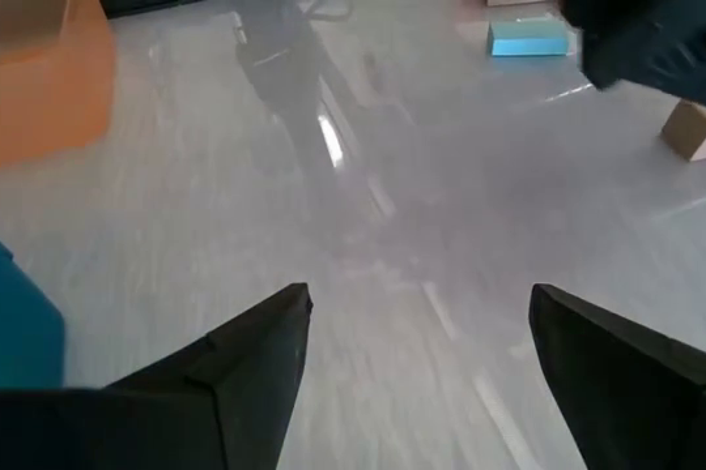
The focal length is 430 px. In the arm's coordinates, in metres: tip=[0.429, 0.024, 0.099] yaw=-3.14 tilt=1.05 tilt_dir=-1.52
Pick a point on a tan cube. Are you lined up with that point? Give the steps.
Tan cube: at (705, 132)
Where the gripper would land if lowered straight down: (421, 422)
Offset right in the picture ~ 0.185 m
Offset up in the picture ~ 0.162 m
Picture right, in the arm's axes = (cos(yaw), sin(yaw)) = (cos(-3.14), sin(-3.14)) = (-1.000, -0.002)
Picture up, in the arm's axes = (-sin(yaw), cos(yaw)) = (0.002, -1.000)
Move = offset right * picture right + offset up * picture up = 0.185 * (-1.000, -0.002) + 0.162 * (0.002, -1.000) = (-0.185, -0.162) m
Target = tip + move = (0.429, 0.024) + (-0.185, -0.162) = (0.244, -0.138) m
Length of the move = sqrt((-0.185)**2 + (-0.162)**2) = 0.246 m
Lined up (within 0.02 m)? 0.246 >= 0.02, so no
